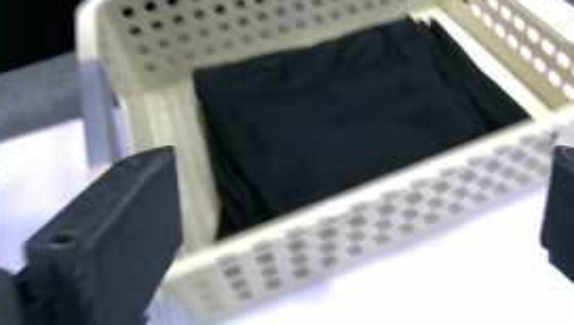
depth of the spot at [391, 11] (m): 0.378
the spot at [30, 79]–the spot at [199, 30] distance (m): 1.336
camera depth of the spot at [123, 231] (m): 0.076
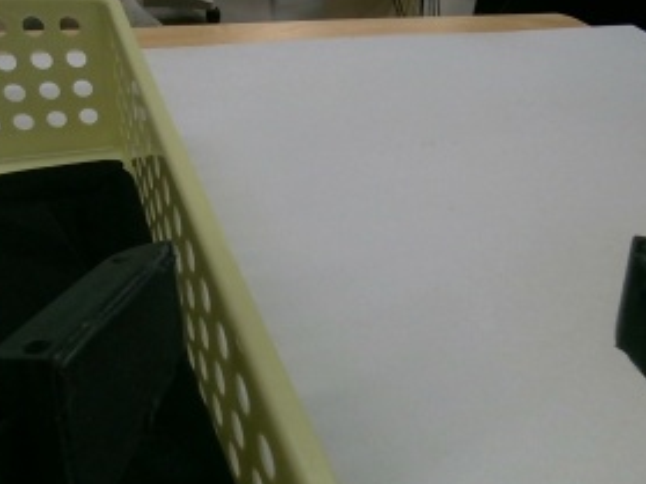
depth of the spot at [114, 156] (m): 0.279
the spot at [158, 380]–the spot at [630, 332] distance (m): 0.082
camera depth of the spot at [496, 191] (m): 0.304
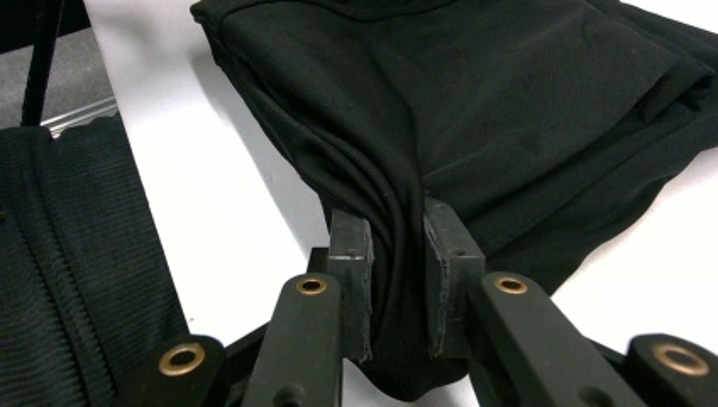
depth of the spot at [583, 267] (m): 0.130
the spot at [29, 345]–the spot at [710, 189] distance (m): 0.335
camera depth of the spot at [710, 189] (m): 0.159
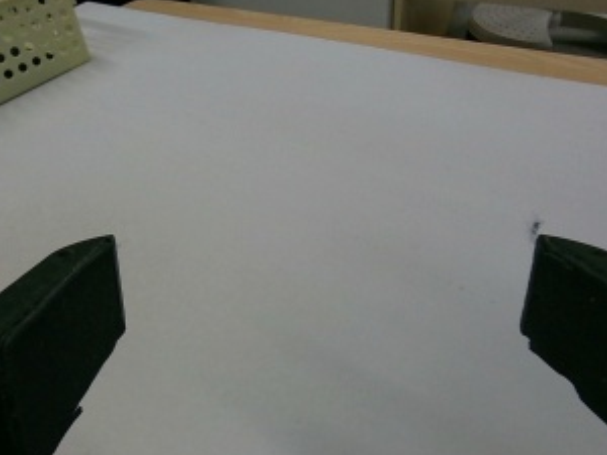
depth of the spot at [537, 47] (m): 1.535
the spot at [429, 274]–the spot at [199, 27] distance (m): 0.423
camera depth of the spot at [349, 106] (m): 0.345
